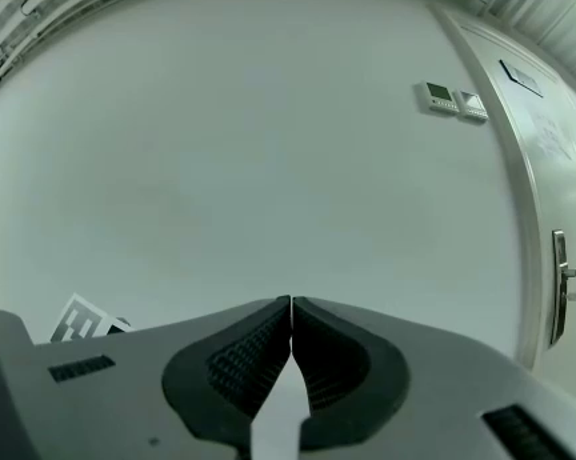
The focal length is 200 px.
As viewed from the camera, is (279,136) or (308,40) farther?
(308,40)

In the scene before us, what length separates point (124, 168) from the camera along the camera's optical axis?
0.329m

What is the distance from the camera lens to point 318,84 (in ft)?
1.187

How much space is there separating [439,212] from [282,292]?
31.8cm

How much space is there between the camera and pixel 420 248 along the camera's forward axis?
31.8 centimetres

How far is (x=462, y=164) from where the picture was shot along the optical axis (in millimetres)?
341

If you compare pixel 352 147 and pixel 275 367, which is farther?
pixel 352 147

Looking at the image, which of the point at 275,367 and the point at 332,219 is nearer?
the point at 275,367

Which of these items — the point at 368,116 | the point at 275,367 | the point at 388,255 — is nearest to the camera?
the point at 275,367

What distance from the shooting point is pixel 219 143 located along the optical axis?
33.8cm

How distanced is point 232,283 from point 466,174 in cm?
50.9

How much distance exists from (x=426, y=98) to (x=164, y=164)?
1.980 feet

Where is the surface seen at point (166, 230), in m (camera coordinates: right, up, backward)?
(-0.207, -0.006, -0.315)

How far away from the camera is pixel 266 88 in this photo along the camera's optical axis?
14.08 inches

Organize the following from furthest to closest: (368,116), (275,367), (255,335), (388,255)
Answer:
1. (368,116)
2. (388,255)
3. (275,367)
4. (255,335)

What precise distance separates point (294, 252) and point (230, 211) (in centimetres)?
12.3

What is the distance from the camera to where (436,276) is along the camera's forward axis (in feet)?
1.022

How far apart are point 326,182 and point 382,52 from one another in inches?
17.38

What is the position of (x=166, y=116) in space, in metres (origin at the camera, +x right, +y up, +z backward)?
(-0.264, 0.232, -0.345)

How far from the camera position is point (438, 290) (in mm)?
308

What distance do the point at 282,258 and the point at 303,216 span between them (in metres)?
0.074

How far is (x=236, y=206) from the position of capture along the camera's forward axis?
12.71 inches

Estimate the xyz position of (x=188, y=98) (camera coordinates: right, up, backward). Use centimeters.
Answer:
(-22.2, 28.1, -35.3)
